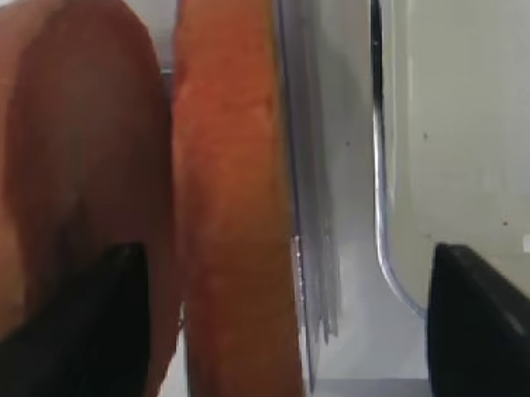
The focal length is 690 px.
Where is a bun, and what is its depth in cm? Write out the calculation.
Location: (234, 230)
Edges: (176, 233), (290, 226)
Span in the image = √((290 − 176)² + (233 − 226)²) = 114 px
True span ≈ 1.6 cm
Distance = focal length × true span / span in the image = 690 × 1.6 / 114 = 9.7 cm
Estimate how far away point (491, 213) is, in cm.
19.5
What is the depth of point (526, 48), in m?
0.18
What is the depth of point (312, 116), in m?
0.19
